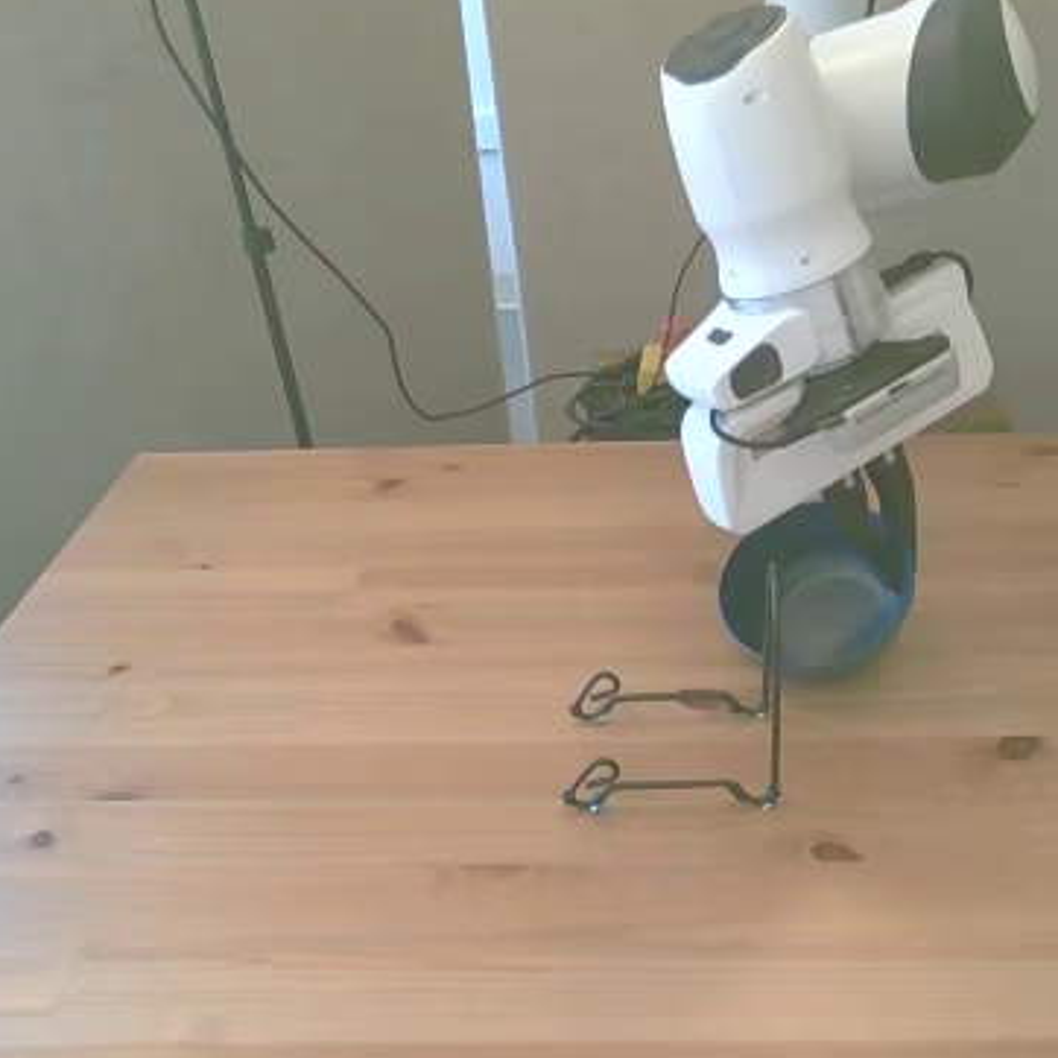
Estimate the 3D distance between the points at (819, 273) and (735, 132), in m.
0.085
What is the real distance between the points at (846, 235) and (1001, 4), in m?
0.144
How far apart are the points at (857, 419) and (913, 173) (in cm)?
13.9
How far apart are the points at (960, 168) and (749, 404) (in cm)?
17.2
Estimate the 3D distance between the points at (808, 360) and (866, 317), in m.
0.040
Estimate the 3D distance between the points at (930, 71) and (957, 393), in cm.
18.7
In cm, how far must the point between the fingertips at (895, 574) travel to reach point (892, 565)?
1.9
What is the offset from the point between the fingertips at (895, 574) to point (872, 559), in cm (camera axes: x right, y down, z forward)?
-1.8, -1.0, -1.5
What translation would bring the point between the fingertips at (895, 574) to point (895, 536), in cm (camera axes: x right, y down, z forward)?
-0.5, -2.5, -2.3
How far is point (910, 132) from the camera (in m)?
0.614
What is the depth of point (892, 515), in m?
0.708
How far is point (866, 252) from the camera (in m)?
0.616
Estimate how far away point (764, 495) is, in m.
0.657
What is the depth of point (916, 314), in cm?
66.2
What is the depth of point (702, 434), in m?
0.635
